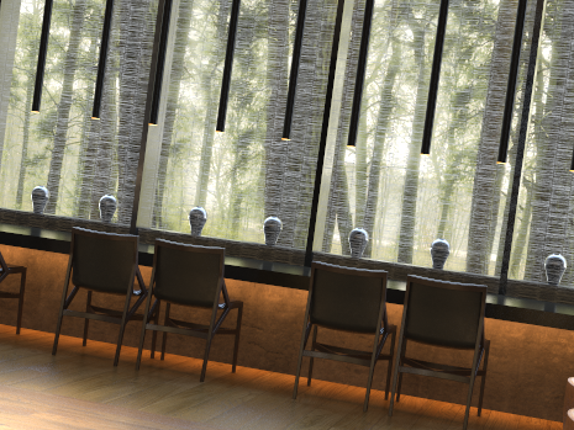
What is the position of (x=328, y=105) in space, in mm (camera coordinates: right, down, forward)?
(326, -858, 8576)

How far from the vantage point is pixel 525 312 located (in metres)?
6.68

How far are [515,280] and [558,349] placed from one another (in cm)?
136

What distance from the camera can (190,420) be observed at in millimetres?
5472

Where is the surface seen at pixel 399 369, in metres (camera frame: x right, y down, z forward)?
(0.65, 0.90, 6.39)

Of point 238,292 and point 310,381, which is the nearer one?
point 310,381

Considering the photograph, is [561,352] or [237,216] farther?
[237,216]

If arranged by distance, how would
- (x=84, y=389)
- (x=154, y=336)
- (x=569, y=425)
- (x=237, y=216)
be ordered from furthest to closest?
(x=237, y=216) > (x=154, y=336) > (x=84, y=389) > (x=569, y=425)

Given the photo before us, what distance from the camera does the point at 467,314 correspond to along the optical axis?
250 inches

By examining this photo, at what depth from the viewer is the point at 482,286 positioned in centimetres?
630

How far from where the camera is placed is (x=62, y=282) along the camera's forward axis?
780 cm

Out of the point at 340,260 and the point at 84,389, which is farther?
the point at 340,260

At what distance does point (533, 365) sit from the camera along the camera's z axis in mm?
6988

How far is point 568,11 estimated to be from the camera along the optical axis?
26.9 feet

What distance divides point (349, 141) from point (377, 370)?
60.3 inches

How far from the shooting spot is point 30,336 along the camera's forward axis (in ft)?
24.6

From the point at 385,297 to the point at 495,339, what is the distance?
3.24 feet

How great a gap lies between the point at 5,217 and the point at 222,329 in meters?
3.14

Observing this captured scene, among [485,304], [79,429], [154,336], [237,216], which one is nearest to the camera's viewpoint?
[79,429]

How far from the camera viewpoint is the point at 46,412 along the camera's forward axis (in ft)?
17.1

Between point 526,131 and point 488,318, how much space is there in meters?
1.79

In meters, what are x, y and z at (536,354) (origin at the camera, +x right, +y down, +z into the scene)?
(1.57, 0.88, 6.99)

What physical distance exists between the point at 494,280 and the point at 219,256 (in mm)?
2550
